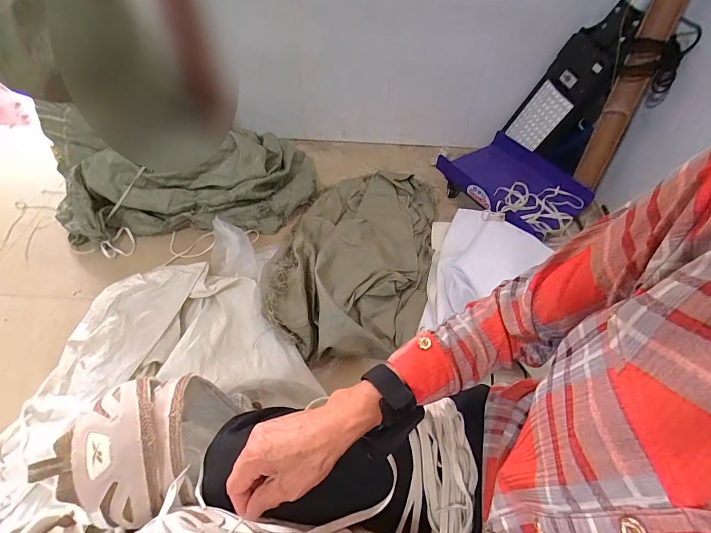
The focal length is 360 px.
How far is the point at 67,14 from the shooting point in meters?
0.864

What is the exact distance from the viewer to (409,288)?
3.127 feet

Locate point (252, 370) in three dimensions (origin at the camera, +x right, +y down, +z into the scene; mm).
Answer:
(-222, 223, 767)

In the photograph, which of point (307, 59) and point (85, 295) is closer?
point (85, 295)

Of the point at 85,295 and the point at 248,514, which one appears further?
the point at 85,295

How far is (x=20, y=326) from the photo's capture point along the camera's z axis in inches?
35.49

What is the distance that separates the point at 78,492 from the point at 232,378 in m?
0.431

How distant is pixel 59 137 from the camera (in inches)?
44.19

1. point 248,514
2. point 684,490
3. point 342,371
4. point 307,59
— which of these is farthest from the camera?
point 307,59

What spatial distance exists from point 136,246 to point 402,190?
0.833 metres

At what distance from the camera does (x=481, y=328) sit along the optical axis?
345mm

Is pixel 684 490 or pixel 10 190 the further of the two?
pixel 10 190

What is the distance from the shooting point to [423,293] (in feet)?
3.165

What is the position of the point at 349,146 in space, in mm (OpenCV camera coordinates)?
(-26, -485, 1438)

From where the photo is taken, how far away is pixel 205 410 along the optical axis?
0.514 meters

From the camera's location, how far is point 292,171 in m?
1.216

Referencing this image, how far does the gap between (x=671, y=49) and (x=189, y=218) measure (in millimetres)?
1433

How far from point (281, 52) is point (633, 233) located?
112.5 cm

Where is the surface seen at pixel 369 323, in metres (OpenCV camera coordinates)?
(0.035, 0.141, 0.882)

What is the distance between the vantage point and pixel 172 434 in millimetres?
373

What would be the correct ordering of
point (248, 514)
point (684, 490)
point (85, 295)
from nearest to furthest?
1. point (684, 490)
2. point (248, 514)
3. point (85, 295)

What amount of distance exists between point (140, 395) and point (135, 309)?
512mm

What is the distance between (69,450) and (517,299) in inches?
17.77
